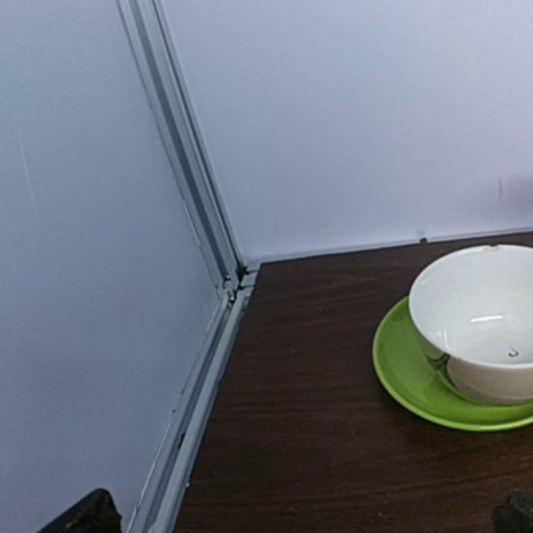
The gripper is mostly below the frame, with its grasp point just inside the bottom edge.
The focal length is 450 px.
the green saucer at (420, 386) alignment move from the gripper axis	right 73 mm, then down 86 mm
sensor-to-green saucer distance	279 mm
